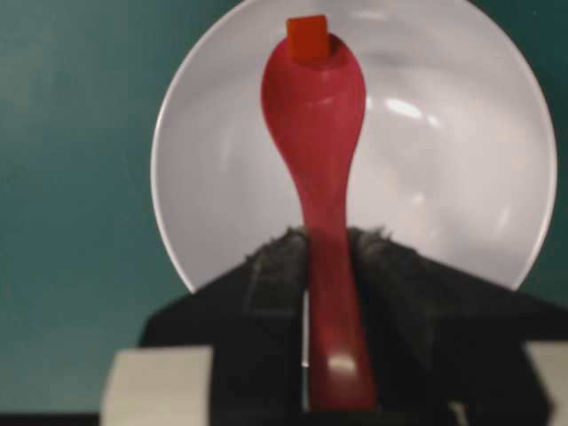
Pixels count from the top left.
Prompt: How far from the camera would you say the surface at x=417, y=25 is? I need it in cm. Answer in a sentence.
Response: The surface at x=417, y=25 has a depth from the camera of 23.2 centimetres.

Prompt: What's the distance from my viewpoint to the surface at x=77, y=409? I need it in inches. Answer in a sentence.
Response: From the lens, the surface at x=77, y=409 is about 12.2 inches away.

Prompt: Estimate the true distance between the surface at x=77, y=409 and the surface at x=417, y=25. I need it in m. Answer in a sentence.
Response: The segment joining the surface at x=77, y=409 and the surface at x=417, y=25 has a length of 0.257 metres.

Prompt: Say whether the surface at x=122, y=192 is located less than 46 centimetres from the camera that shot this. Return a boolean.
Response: True

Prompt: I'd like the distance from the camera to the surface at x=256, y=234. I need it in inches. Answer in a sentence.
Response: The distance between the lens and the surface at x=256, y=234 is 10.4 inches.

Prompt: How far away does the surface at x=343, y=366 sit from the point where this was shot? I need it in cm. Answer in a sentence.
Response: The range from the camera to the surface at x=343, y=366 is 12.5 centimetres.

